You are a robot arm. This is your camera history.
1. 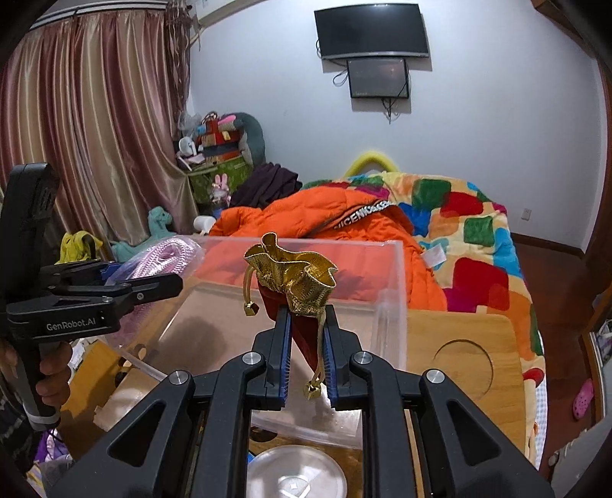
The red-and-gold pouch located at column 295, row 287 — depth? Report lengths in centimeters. 10 cm
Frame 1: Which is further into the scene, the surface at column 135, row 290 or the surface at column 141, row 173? the surface at column 141, row 173
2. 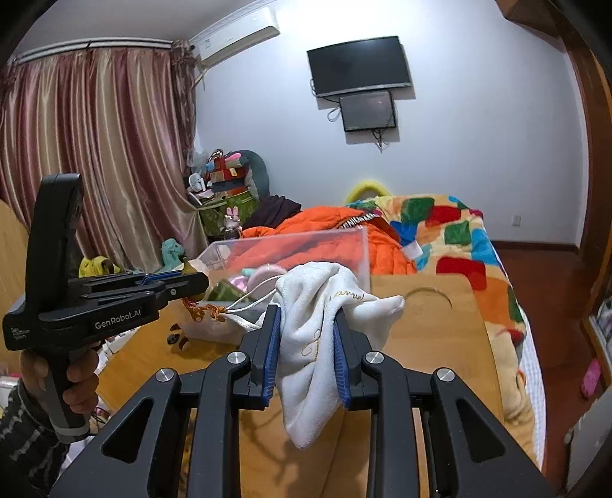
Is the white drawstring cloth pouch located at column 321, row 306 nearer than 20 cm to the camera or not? yes
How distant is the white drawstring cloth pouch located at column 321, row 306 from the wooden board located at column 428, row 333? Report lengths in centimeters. 19 cm
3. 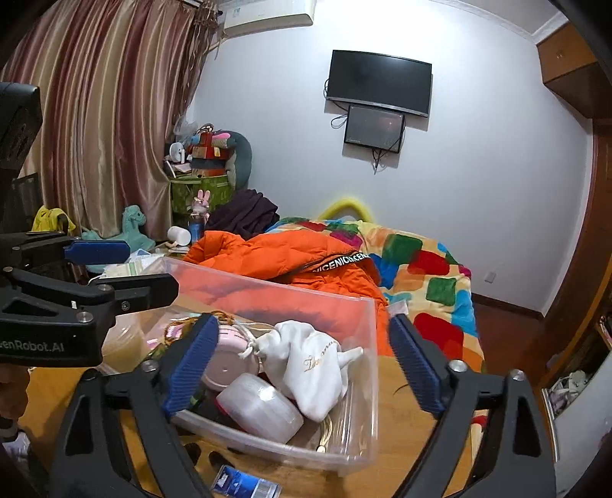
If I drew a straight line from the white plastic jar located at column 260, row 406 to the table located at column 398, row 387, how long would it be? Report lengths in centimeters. 17 cm
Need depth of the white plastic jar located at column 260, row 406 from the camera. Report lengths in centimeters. 13 cm
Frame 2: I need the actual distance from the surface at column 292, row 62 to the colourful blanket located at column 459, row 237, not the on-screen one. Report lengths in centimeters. 183 cm
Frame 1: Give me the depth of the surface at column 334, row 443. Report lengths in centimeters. 8 cm
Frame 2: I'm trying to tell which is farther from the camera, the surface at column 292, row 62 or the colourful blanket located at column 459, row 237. the surface at column 292, row 62
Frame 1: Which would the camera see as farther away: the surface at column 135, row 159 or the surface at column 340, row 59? the surface at column 135, row 159
